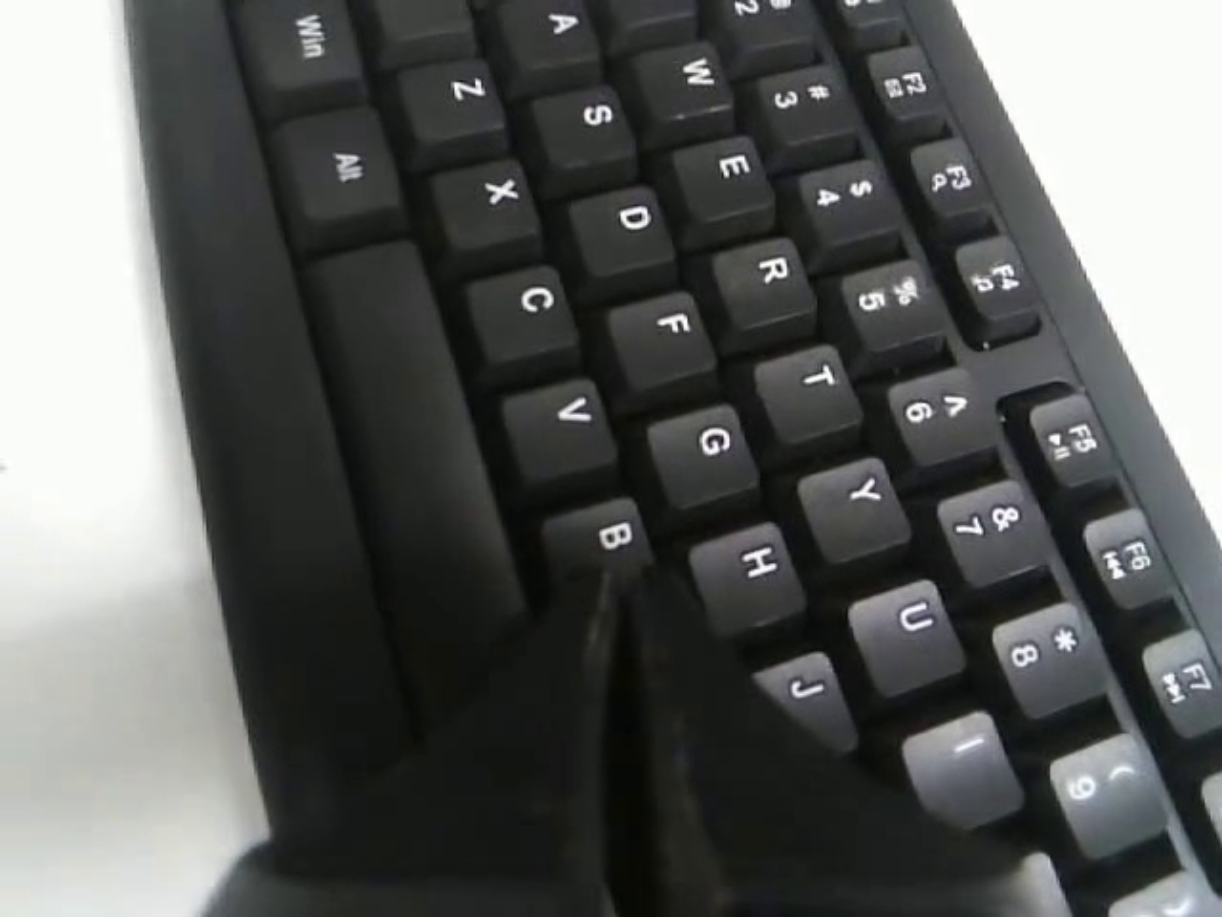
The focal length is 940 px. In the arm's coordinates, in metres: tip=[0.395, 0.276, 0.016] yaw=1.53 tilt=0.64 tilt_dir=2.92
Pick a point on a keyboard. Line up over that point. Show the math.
Keyboard: at (554, 291)
Spot straight below the gripper: (613, 684)
Gap right in the image ≈ -0.010 m
Gap up in the image ≈ 0.057 m
Image right, in the arm's axes = (cos(yaw), sin(yaw)) = (cos(1.53), sin(1.53)) = (0.041, 0.999)
Image up, in the arm's axes = (-sin(yaw), cos(yaw)) = (-0.999, 0.041)
Move = gap right · image right + gap up · image up = -0.010 · (0.041, 0.999) + 0.057 · (-0.999, 0.041) = (-0.057, -0.008) m
Goal = tip + move = (0.395, 0.276) + (-0.057, -0.008) = (0.338, 0.268) m
Length of the move = √((-0.057)² + (-0.008)²) = 0.058 m
Lined up before the move (within 0.02 m)? 0.058 ≥ 0.02, so no
